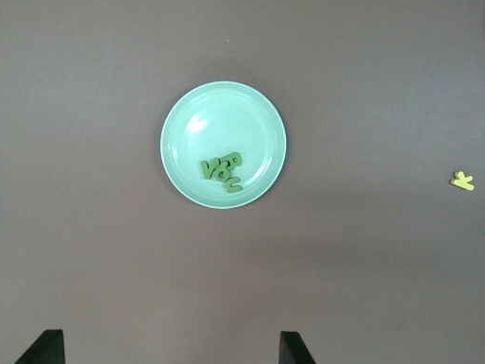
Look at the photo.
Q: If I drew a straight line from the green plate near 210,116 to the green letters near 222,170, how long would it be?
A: Approx. 89 mm
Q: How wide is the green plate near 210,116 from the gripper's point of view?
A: Approx. 199 mm
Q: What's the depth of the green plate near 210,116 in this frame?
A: Approx. 595 mm
